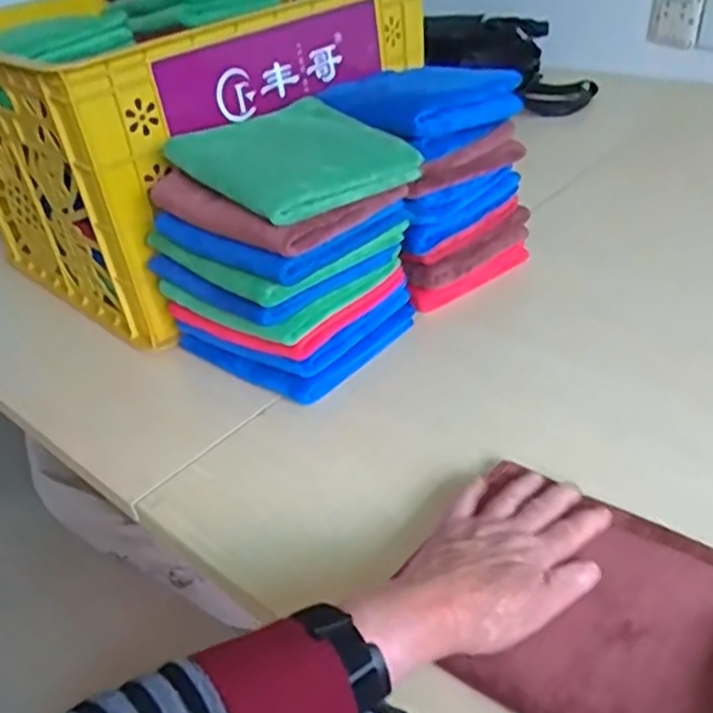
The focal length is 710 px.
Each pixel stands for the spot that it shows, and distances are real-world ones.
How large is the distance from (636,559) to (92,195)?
0.575m

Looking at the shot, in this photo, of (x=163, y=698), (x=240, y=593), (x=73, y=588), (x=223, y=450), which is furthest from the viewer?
(x=73, y=588)

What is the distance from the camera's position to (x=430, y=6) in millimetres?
2630

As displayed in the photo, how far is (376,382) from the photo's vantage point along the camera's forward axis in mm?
670

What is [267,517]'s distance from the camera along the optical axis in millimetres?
570

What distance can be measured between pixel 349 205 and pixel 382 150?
0.222 ft

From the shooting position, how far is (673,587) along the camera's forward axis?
17.13 inches

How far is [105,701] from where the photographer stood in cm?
30.8

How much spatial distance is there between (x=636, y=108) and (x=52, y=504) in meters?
1.456

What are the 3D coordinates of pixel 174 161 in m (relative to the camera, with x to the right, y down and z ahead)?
(-0.161, -0.173, 0.624)

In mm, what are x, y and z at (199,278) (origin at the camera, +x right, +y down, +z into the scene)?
(-140, -69, 631)

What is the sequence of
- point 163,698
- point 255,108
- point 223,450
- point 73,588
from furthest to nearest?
1. point 73,588
2. point 255,108
3. point 223,450
4. point 163,698

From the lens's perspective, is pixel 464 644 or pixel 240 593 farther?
pixel 240 593

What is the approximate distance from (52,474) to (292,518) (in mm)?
1186

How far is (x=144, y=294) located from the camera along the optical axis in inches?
28.84

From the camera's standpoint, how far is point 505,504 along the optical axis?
48.4 centimetres

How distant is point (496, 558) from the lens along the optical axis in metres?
0.435

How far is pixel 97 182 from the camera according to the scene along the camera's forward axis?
674 mm

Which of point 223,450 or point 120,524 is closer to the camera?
point 223,450

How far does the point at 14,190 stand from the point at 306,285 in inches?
21.38

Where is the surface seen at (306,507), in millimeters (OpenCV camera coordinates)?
(-40, 122, 572)

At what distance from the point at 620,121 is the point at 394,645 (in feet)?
3.979

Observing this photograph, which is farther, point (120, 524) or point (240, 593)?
point (120, 524)
